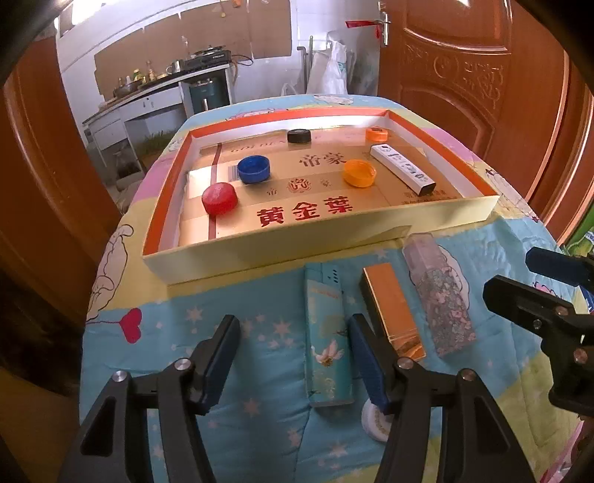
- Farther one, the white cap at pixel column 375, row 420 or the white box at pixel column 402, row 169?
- The white box
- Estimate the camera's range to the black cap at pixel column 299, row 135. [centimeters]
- 24.4 centimetres
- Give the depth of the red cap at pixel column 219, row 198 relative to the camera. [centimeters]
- 17.3 centimetres
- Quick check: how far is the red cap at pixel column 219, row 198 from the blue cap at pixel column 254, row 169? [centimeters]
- 4.7 centimetres
